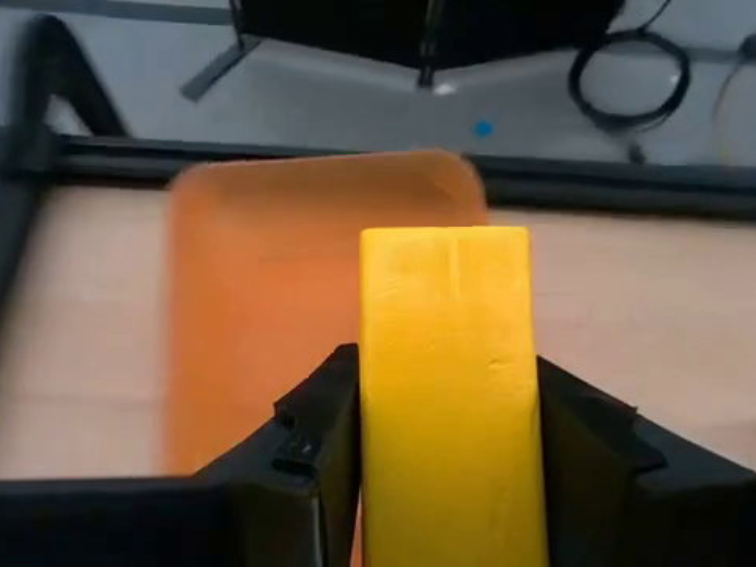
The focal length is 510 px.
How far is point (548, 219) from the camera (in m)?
0.287
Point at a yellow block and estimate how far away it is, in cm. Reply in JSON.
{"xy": [449, 380], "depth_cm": 8.0}
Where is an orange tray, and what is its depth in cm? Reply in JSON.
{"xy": [263, 340], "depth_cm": 24.9}
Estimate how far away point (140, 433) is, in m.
0.228
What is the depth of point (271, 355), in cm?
24.6
